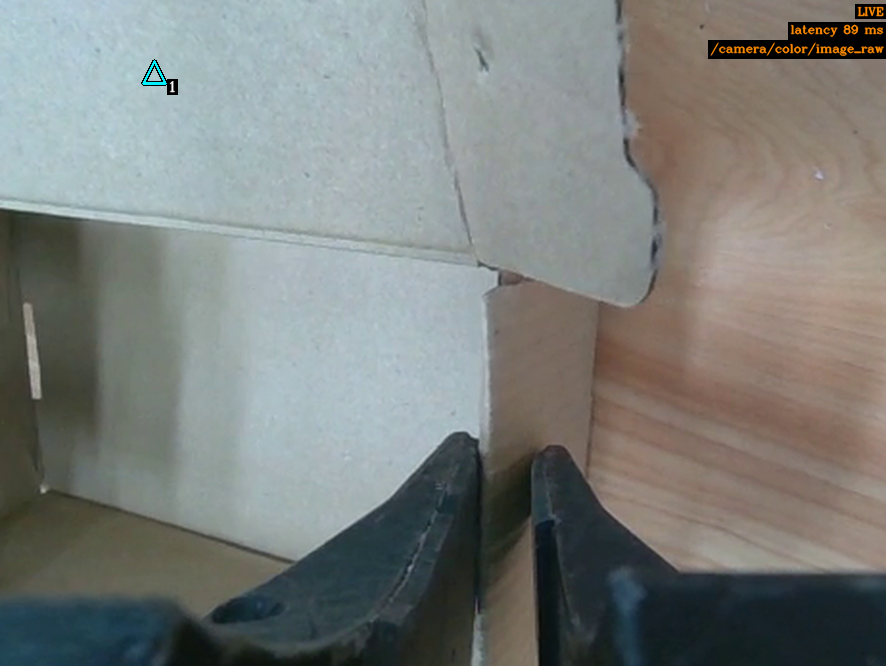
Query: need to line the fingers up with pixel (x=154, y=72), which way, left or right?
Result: left
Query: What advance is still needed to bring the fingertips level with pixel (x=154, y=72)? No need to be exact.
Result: 3 cm
